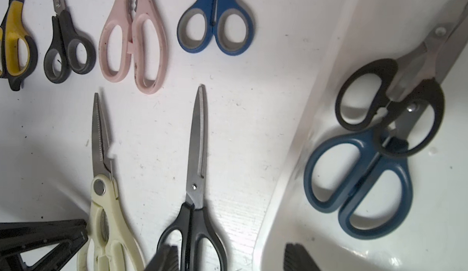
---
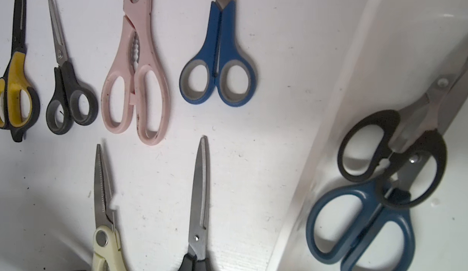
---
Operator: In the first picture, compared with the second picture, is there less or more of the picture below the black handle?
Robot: More
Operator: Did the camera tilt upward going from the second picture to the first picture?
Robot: No
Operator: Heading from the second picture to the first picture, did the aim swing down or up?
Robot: Down
